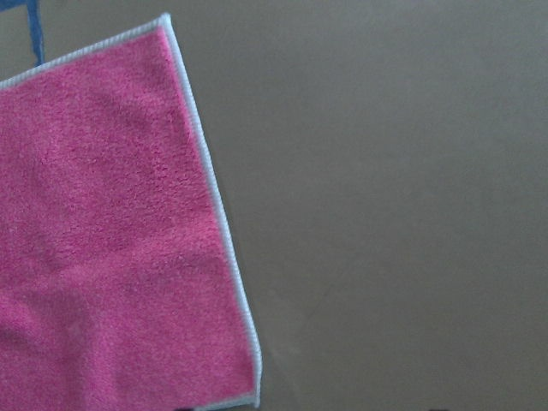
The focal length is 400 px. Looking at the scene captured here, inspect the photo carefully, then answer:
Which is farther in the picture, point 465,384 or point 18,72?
point 18,72

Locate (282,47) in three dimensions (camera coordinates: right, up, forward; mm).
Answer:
(5, 93, 235)

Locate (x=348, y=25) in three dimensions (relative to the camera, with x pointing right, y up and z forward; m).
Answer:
(0.042, 0.103, 0.227)

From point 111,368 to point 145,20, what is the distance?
0.732 ft

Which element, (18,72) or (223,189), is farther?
(18,72)

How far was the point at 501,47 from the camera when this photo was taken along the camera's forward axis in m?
0.21

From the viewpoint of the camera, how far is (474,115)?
21.3 centimetres

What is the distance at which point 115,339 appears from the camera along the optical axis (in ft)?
0.82

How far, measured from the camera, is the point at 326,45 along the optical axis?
230 millimetres

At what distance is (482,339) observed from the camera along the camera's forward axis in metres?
0.21

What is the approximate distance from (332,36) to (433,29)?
0.06 meters

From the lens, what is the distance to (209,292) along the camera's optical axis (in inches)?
9.42

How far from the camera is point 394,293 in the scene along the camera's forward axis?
220 millimetres

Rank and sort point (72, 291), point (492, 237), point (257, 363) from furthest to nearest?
point (72, 291) → point (257, 363) → point (492, 237)

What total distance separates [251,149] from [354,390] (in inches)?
5.93

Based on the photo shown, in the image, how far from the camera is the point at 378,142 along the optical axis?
22.3 cm

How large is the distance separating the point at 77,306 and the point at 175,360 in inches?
2.88

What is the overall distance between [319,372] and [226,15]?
22.0 cm

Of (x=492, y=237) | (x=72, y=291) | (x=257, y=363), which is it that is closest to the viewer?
(x=492, y=237)

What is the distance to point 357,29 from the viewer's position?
22.6 cm

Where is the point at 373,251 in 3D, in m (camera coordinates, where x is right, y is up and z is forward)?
(0.055, -0.026, 0.222)

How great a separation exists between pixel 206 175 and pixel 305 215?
65 millimetres
